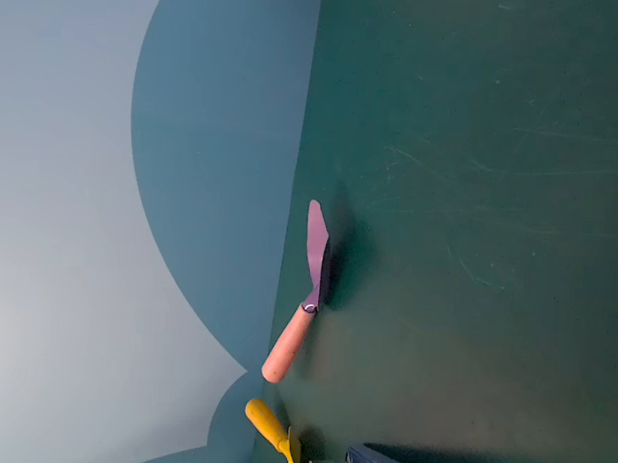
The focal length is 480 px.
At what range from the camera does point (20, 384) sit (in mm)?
650

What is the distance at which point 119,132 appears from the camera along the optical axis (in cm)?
61.6

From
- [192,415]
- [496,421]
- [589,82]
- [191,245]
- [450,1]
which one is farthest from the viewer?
[192,415]

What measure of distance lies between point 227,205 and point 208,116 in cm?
10.8

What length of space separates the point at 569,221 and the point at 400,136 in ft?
0.57

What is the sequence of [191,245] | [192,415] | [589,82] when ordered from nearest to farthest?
[589,82], [191,245], [192,415]

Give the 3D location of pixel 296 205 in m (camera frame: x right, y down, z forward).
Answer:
(-0.012, -0.029, 0.602)

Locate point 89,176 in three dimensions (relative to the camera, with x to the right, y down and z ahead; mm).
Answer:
(-263, -60, 619)

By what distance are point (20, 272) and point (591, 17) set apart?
2.144 feet

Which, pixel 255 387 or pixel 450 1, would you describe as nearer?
pixel 450 1

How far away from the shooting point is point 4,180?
60.2 centimetres

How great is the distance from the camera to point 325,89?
52.7cm

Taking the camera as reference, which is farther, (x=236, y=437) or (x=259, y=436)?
(x=236, y=437)

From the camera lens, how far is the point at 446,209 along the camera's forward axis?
0.842 feet

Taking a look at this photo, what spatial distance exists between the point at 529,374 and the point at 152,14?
57.5cm

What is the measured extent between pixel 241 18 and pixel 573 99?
0.51 metres

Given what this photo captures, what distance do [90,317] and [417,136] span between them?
52.2 centimetres

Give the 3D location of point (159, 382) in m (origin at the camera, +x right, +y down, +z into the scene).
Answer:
(-0.208, 0.203, 0.690)

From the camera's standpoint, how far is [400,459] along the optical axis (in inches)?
10.73

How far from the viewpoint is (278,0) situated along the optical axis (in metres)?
0.62

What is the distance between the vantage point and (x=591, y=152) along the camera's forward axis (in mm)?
166

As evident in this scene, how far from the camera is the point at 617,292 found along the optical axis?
5.77 inches
